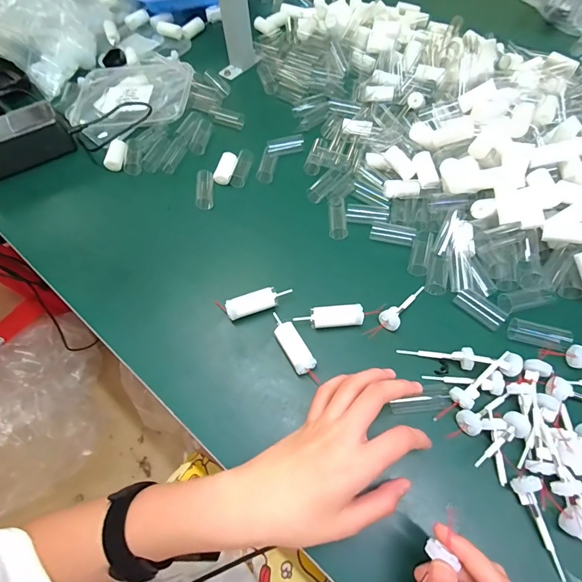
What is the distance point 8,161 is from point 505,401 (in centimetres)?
64.2

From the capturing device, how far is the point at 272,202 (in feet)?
1.51

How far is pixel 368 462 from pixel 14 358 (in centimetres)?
113.5

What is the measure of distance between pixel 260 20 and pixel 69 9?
1.009ft

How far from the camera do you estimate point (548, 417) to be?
297 millimetres

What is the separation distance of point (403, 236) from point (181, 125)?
1.128 ft

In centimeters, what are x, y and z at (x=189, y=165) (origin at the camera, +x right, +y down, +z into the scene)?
(-13.6, -16.9, 48.1)

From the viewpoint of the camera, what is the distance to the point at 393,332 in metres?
0.35

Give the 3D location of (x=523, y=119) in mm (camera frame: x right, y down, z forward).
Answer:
(259, -191, 393)

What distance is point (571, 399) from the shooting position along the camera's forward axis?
0.31m

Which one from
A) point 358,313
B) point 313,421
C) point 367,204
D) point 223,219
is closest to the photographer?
point 313,421

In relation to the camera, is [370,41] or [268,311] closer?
[268,311]

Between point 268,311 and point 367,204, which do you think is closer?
point 268,311

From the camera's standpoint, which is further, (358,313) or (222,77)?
(222,77)

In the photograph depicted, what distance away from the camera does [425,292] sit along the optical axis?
1.220ft

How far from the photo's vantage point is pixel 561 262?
1.184ft

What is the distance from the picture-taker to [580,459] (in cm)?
27.4

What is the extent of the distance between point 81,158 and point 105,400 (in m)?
0.80

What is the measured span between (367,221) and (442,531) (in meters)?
0.30

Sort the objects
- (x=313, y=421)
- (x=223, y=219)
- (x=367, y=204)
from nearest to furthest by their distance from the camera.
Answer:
(x=313, y=421), (x=367, y=204), (x=223, y=219)

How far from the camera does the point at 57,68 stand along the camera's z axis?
1.900ft

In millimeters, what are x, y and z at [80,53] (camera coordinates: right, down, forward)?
(-351, -397, 601)

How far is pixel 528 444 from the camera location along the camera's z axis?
11.39 inches
